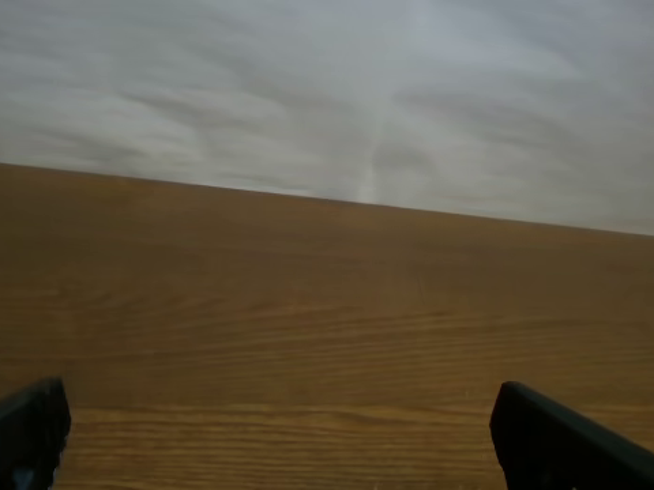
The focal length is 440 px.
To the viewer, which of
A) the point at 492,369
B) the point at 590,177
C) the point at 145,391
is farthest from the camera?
the point at 590,177

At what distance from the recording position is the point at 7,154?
529mm

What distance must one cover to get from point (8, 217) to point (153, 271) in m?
0.178

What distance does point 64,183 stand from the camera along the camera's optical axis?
52.5 centimetres

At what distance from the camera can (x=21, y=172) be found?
0.523 m

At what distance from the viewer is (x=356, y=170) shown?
2.184ft

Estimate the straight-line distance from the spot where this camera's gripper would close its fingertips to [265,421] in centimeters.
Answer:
22.5

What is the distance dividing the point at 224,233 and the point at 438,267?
0.265 meters

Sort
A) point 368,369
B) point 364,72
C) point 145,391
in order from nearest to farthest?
1. point 145,391
2. point 368,369
3. point 364,72

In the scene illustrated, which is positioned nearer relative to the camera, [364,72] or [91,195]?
[91,195]

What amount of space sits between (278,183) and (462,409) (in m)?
0.401

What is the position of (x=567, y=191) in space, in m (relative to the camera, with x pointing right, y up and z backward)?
(0.393, 0.089, -0.775)

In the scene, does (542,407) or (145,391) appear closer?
(542,407)

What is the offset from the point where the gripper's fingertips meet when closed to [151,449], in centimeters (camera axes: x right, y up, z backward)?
(-9.6, -9.0, -16.4)

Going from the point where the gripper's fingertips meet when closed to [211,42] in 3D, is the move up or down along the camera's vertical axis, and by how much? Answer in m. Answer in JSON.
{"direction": "up", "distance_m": 0.285}

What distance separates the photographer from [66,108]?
0.521 metres

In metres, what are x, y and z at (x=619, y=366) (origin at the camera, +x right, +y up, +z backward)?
(0.287, -0.121, -0.470)

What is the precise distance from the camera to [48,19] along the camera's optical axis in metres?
0.470

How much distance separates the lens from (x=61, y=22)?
47.5 centimetres

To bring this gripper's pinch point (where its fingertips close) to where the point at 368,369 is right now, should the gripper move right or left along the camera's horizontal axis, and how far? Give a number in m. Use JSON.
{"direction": "right", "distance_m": 0.045}

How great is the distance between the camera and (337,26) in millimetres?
556

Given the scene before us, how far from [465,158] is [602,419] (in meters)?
0.411

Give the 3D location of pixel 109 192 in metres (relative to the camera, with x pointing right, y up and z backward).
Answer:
(-0.275, 0.067, -0.532)

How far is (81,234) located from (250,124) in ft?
0.873

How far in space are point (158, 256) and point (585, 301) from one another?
20.16 inches

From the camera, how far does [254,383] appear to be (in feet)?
1.076
